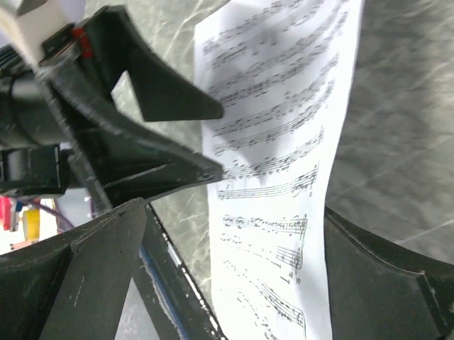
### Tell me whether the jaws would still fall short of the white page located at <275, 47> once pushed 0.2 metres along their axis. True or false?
False.

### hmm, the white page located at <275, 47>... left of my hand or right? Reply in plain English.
Confirmed: right.

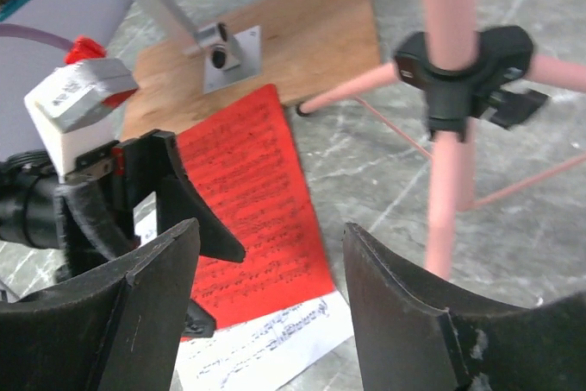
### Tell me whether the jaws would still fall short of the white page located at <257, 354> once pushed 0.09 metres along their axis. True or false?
False.

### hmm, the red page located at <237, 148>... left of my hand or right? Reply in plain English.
Confirmed: left.

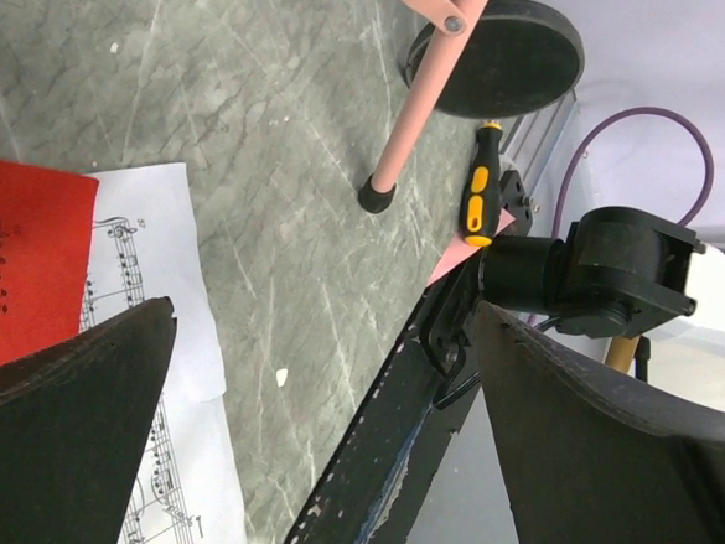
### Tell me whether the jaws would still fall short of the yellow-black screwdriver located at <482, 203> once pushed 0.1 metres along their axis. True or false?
True.

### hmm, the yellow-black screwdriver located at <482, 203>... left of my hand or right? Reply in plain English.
Confirmed: right.

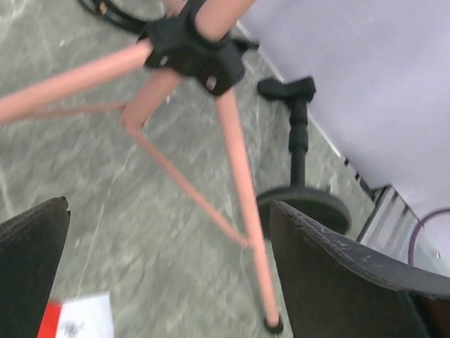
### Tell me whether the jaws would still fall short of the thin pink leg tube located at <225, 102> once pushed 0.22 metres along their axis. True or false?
False.

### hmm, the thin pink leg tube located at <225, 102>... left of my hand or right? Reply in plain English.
Confirmed: right.

